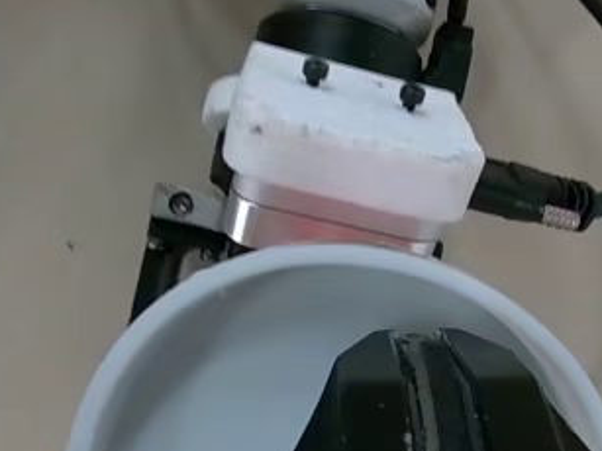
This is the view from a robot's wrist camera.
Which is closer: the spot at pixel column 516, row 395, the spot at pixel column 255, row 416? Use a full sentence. Of the two, the spot at pixel column 516, row 395 and the spot at pixel column 255, row 416, the one nearest the camera is the spot at pixel column 516, row 395.
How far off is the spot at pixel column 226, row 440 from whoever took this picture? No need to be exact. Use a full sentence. The distance from the camera to the spot at pixel column 226, row 440 is 10 centimetres.
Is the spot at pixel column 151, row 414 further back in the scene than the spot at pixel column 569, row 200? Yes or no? no
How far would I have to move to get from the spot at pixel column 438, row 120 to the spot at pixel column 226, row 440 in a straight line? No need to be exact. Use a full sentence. Between the spot at pixel column 438, row 120 and the spot at pixel column 226, row 440, the distance is 8 centimetres.
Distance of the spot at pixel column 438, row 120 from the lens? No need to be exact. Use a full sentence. The scene depth at the spot at pixel column 438, row 120 is 15 centimetres.
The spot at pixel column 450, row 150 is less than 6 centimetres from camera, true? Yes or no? no
